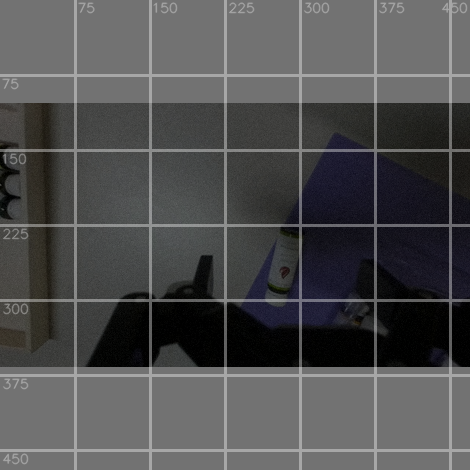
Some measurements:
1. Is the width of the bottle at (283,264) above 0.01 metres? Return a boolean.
True
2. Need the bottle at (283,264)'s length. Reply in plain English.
My estimate is 0.082 metres.
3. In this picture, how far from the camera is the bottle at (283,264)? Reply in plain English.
Roughly 0.254 metres from the viewpoint.
